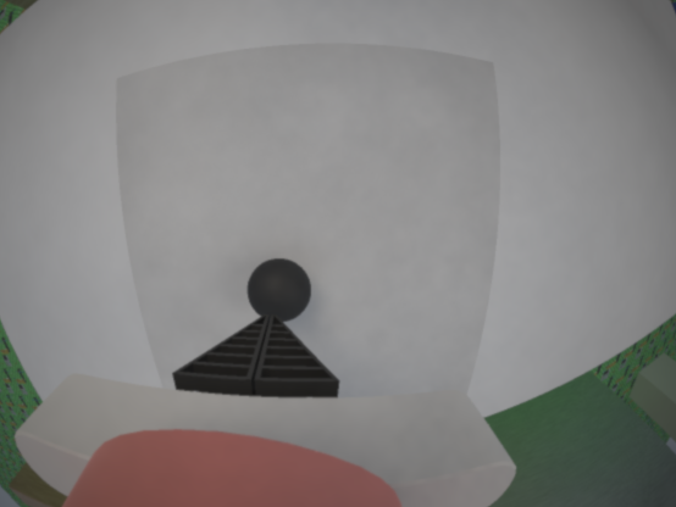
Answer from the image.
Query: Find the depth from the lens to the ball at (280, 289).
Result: 165 mm
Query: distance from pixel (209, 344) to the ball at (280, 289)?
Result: 94 mm
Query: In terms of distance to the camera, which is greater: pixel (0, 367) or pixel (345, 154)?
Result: pixel (0, 367)
